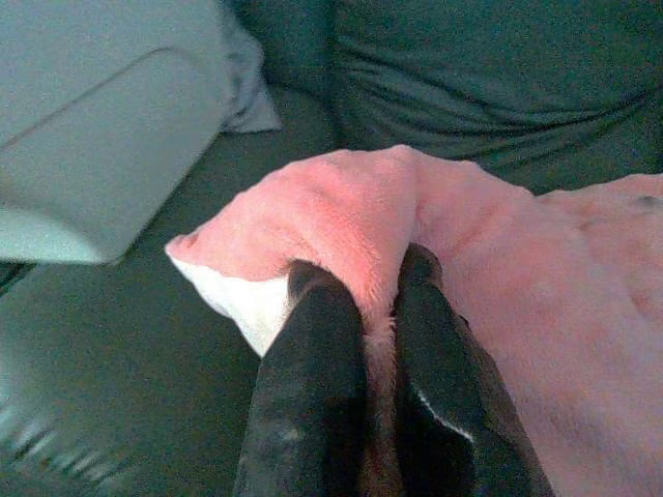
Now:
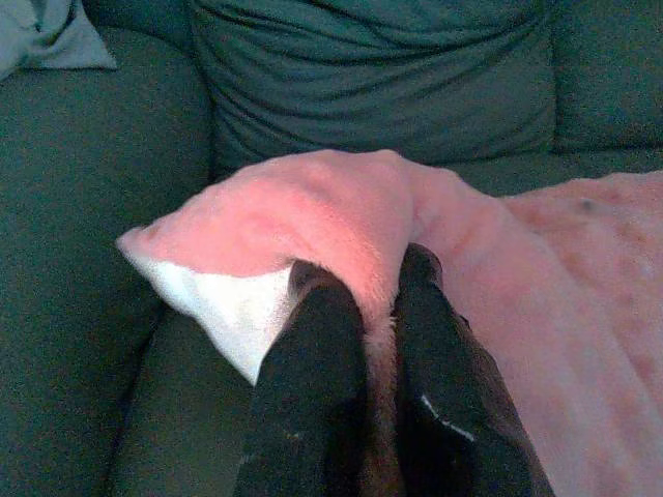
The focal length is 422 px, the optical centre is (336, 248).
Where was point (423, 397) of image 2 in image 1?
on the gripper
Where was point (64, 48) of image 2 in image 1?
[249, 116]
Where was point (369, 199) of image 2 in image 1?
moved
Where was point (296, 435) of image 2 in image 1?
on the gripper
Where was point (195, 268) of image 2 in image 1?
moved
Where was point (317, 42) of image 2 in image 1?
[436, 115]
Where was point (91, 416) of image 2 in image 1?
hidden
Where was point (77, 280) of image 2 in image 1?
hidden
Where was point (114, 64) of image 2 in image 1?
[280, 126]
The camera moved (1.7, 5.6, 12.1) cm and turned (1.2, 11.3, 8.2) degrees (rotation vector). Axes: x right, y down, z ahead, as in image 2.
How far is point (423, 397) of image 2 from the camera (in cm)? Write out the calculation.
Same point in image 1: it moves with the camera, so can't triangulate
Depth: about 5.7 cm
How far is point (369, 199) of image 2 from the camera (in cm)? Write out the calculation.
Same point in image 1: it moved, so can't triangulate
Depth: about 9.2 cm
